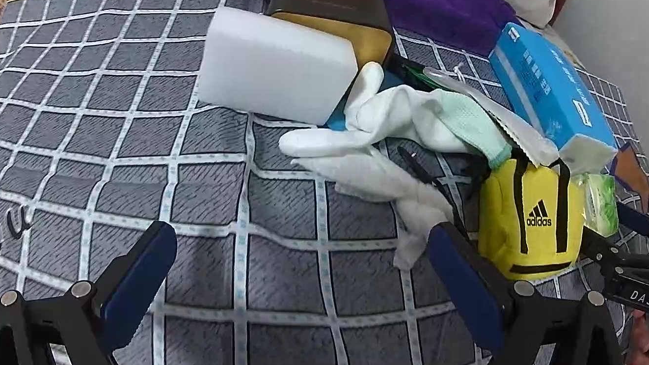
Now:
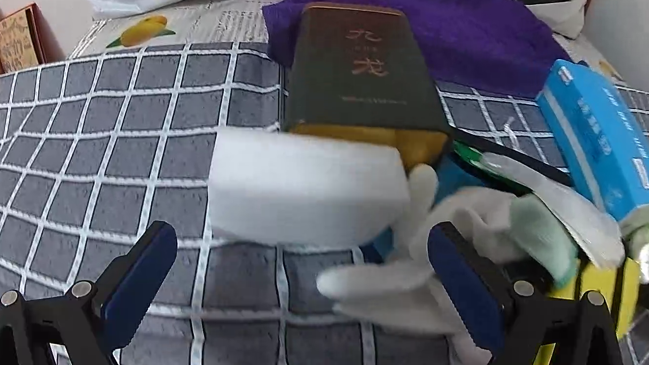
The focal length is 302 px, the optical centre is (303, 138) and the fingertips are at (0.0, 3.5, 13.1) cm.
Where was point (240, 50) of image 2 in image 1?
out of view
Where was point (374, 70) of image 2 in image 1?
out of view
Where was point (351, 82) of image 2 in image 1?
out of view
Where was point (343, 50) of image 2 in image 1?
out of view
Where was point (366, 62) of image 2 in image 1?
out of view
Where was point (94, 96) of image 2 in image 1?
[101, 14]
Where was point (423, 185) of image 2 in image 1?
[371, 72]
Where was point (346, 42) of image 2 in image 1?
out of view
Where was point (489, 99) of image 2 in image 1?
[443, 48]
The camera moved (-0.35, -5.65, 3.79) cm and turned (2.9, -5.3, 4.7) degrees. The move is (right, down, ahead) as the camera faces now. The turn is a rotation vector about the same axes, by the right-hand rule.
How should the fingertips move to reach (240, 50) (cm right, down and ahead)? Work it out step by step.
Match in image 1: out of view, so can't triangulate
Depth ~ 24.0 cm
Right of the camera ~ -5.2 cm
Down from the camera ~ -7.2 cm
From the fingertips = (right, down, depth) - fingertips = (-5.2, -7.2, 24.0) - (0.0, 3.5, 13.1) = (-5.2, -10.7, 10.9) cm
If I closed now, would that point be between the fingertips? no
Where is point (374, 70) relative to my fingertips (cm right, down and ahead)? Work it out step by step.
Match in image 1: out of view, so can't triangulate
Depth ~ 14.9 cm
Right of the camera = (x - centre x) * depth / focal length = (374 - 303) * 14.9 / 302 = 3.5 cm
Down from the camera = (y - centre y) * depth / focal length = (70 - 138) * 14.9 / 302 = -3.4 cm
From the fingertips = (right, down, depth) - fingertips = (3.5, -3.4, 14.9) - (0.0, 3.5, 13.1) = (3.5, -6.9, 1.8) cm
If I closed now, would that point be between the fingertips? no
